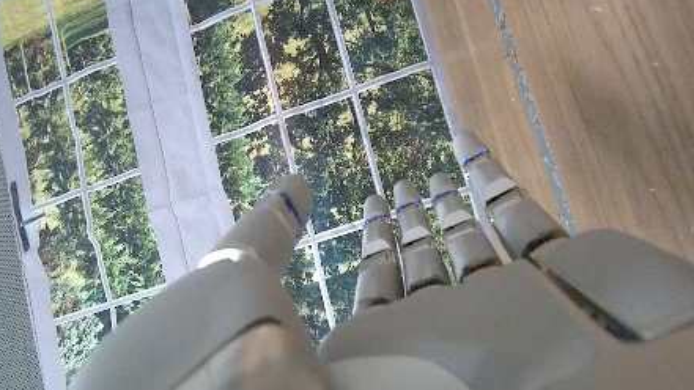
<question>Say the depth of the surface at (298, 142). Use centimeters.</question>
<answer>59.1 cm</answer>
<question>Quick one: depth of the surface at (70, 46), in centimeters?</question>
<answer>72.2 cm</answer>
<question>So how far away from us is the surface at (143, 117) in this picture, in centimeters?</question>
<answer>67.1 cm</answer>
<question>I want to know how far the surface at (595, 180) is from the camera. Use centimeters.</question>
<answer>19.0 cm</answer>
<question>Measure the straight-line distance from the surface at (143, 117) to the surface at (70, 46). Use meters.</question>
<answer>0.206 m</answer>
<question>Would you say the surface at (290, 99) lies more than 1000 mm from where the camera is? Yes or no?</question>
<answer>no</answer>
